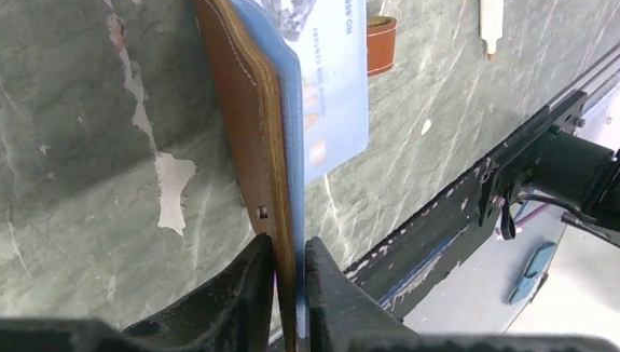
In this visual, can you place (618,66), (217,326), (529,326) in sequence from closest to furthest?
(217,326), (618,66), (529,326)

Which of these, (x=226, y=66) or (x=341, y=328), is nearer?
(x=341, y=328)

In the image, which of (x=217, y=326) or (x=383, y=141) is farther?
(x=383, y=141)

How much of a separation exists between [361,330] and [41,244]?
0.118 metres

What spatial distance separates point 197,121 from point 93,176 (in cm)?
4.1

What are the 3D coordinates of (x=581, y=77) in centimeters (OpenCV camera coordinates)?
(29.2, -10.6, 50.1)

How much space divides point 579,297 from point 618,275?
0.289 ft

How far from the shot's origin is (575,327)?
0.932 meters

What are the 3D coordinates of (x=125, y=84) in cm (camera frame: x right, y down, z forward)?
(-5.7, -2.8, 14.5)

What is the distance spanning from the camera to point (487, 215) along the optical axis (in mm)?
441

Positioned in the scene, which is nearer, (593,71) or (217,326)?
(217,326)

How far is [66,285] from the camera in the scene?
160 millimetres

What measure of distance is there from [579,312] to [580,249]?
148mm

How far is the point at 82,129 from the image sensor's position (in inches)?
5.54

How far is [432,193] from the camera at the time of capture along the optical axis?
0.350 m

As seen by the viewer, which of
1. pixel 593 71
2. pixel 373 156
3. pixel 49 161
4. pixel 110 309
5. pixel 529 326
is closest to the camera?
pixel 49 161

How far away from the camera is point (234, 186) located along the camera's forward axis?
0.197 m

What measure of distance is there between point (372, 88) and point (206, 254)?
0.115 m

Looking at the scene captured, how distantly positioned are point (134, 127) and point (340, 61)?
84mm

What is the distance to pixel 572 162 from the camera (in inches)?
17.08

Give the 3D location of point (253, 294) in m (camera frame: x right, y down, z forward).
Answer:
(-0.012, 0.025, 0.098)

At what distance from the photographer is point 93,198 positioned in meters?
0.153

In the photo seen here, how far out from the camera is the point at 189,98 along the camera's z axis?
16.3 centimetres
